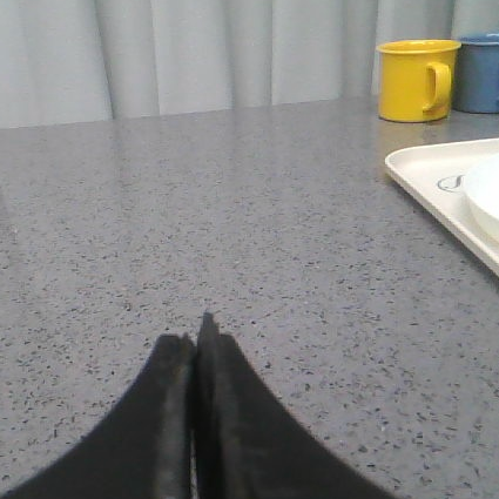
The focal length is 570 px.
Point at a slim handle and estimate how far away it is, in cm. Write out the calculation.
Position in the image: (440, 72)
Endpoints: (436, 107), (440, 63)
Span in pixels = sqrt((440 - 436)^2 + (107 - 63)^2) = 44 px
Physical span: about 4.0 cm
Depth = focal length * physical span / span in pixels = 570 * 4.0 / 44 = 51.8 cm
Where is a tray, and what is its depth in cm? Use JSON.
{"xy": [430, 172], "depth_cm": 43.9}
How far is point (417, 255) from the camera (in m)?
0.324
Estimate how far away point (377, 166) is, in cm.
46.9
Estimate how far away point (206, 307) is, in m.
0.292
